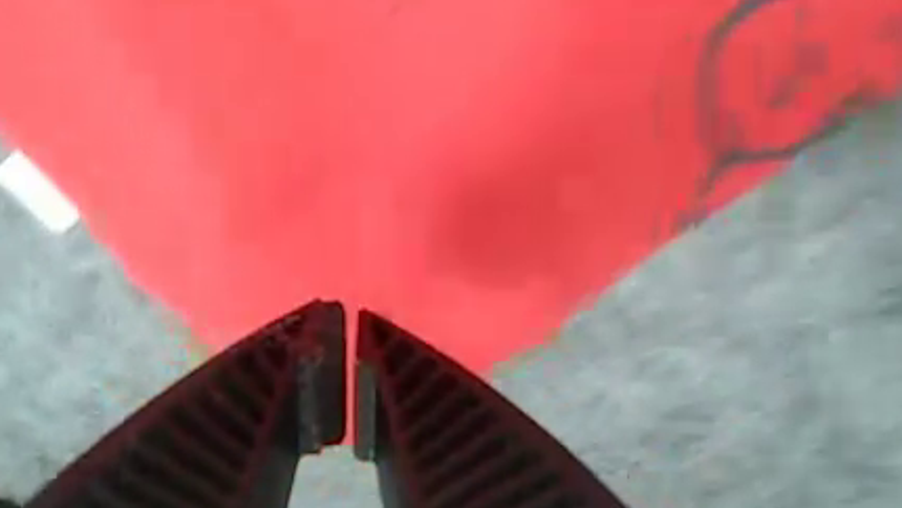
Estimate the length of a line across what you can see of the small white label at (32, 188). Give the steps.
Real size ≈ 1.8 cm
Endpoints: (3, 162), (74, 225)
Size in pixels = √((74 - 3)² + (225 - 162)²) = 95 px
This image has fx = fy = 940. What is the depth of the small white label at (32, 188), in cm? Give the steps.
Distance from the camera = focal length · real size / size in pixels = 940 · 1.8 / 95 = 17.8 cm
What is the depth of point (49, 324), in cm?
20.6
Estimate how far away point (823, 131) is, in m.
0.160
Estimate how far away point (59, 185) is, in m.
0.184
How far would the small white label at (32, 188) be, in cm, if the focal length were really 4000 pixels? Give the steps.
Distance from the camera = focal length · real size / size in pixels = 4000 · 1.8 / 95 = 75.8 cm
